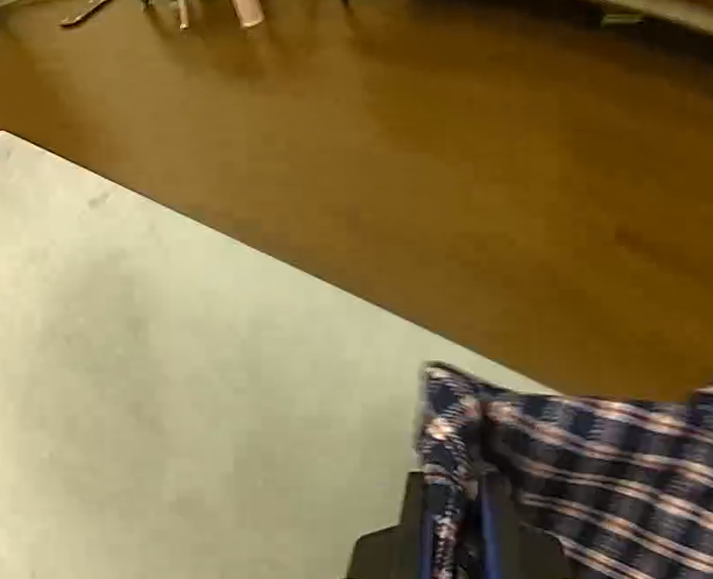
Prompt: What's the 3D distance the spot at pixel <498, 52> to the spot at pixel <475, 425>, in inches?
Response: 43.8 in

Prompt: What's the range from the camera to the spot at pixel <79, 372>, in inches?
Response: 7.5 in

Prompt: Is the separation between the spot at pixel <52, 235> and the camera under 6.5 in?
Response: no

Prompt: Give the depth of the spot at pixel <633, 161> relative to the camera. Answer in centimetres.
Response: 79.8 cm

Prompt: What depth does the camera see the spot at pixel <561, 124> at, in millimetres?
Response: 887 mm

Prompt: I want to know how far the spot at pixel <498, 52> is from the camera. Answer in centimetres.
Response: 106.1 cm

